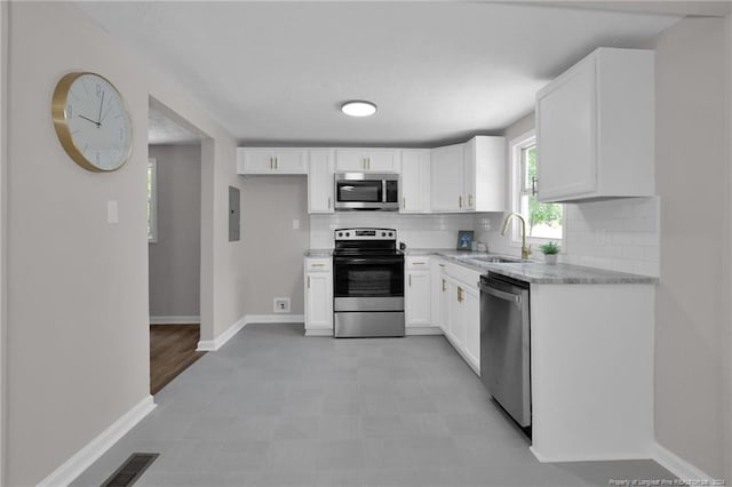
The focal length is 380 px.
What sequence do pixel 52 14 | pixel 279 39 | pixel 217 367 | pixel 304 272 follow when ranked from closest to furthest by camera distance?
pixel 52 14, pixel 279 39, pixel 217 367, pixel 304 272

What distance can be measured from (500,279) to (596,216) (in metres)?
0.81

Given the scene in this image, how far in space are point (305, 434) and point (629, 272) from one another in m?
2.07

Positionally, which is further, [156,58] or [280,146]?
[280,146]

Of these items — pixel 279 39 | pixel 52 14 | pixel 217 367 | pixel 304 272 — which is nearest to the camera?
pixel 52 14

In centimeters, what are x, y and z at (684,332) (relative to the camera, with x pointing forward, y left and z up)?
(180, -152, -42)

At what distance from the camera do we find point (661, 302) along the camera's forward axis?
1938mm

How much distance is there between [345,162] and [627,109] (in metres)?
2.94

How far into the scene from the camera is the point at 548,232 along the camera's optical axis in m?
3.24

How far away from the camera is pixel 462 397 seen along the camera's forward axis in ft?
8.70

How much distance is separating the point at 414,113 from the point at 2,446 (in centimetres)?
332

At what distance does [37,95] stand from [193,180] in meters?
3.29

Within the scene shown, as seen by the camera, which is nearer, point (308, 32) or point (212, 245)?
point (308, 32)

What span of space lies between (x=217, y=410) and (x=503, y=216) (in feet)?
10.6

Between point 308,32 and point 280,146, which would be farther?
point 280,146

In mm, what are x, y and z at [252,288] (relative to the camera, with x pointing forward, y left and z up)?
(4789, 1441, -572)

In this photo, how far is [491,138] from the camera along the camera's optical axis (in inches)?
156

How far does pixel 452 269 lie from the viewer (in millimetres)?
3664

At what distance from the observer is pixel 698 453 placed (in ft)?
5.65

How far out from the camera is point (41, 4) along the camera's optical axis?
1.64m

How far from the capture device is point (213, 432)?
2186mm

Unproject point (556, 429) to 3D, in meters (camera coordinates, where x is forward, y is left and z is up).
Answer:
(1.94, -0.98, -0.95)

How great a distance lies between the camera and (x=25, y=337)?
1546 millimetres
